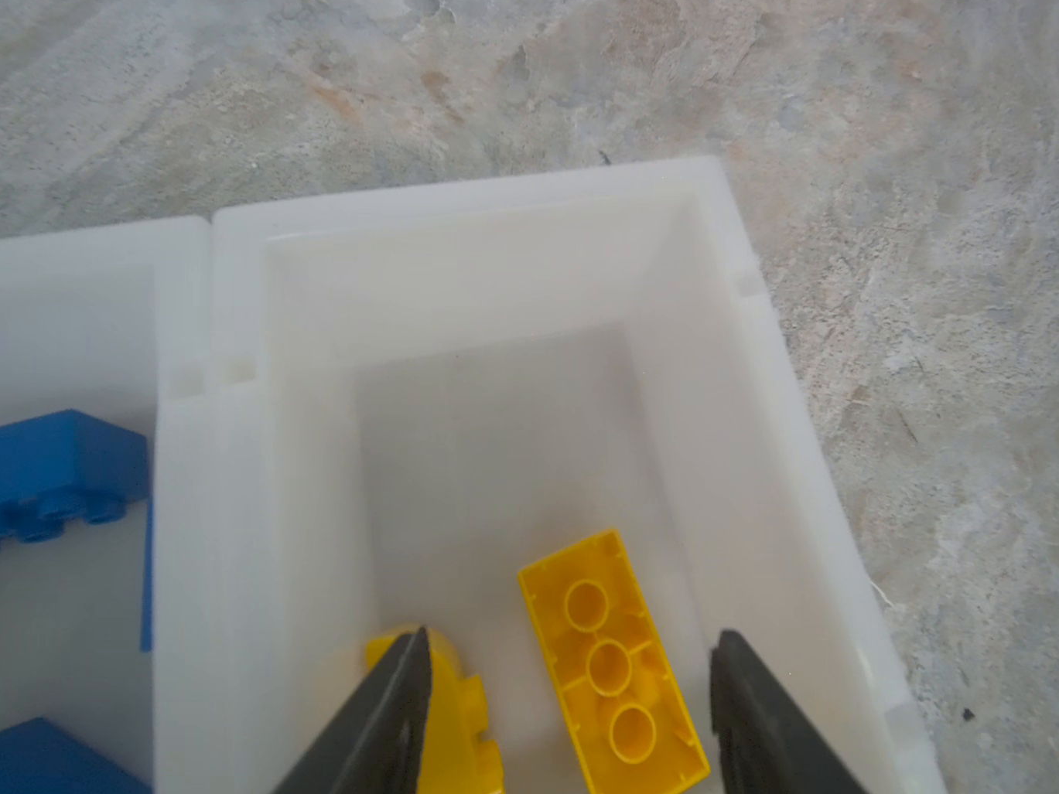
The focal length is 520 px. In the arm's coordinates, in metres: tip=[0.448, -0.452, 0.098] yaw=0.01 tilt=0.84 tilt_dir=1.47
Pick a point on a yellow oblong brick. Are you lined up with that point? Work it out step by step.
Yellow oblong brick: pixel (614, 669)
Where the gripper would land if lowered vertically: (540, 632)
Error right in the picture ≈ 0.022 m
Error up in the picture ≈ -0.009 m
Picture right, in the arm's axes = (cos(yaw), sin(yaw)) = (cos(0.01), sin(0.01)) = (1.000, 0.010)
Picture up, in the arm's axes = (-sin(yaw), cos(yaw)) = (-0.010, 1.000)
Move = error right × picture right + error up × picture up = 0.022 × (1.000, 0.010) + (-0.009) × (-0.010, 1.000) = (0.022, -0.009) m
Target = tip + move = (0.448, -0.452) + (0.022, -0.009) = (0.470, -0.461) m
Distance to move = √(0.022² + (-0.009)²) = 0.024 m
Lined up (within 0.02 m)? 0.024 ≥ 0.02, so no
